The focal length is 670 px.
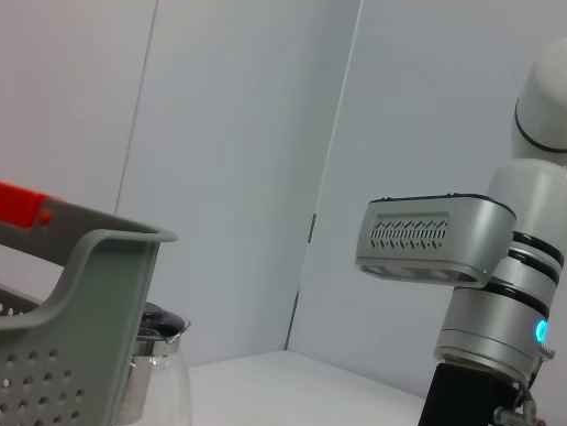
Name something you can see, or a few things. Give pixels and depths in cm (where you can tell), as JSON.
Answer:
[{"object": "grey-green storage bin", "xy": [44, 330], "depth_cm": 27.6}, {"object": "clear glass teapot", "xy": [152, 397]}]

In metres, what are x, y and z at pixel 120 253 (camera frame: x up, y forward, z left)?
(-0.018, 0.303, 0.074)

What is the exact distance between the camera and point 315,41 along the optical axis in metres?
0.924

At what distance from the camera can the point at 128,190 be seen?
661mm

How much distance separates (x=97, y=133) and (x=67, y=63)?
69 millimetres

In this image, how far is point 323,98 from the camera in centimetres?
97.0

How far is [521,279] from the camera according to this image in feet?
1.374

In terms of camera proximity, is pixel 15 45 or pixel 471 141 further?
pixel 471 141

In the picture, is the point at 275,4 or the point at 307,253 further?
the point at 307,253

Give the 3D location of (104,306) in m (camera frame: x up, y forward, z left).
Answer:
(-0.042, 0.304, 0.081)

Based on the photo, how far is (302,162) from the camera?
3.108ft

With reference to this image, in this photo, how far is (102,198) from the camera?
633 mm

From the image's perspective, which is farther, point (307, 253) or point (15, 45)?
point (307, 253)

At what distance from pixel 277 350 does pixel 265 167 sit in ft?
0.926

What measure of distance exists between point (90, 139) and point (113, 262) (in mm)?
335

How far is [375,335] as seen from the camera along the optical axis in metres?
0.940

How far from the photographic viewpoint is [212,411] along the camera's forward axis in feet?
2.211

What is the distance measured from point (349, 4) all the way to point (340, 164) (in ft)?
0.762
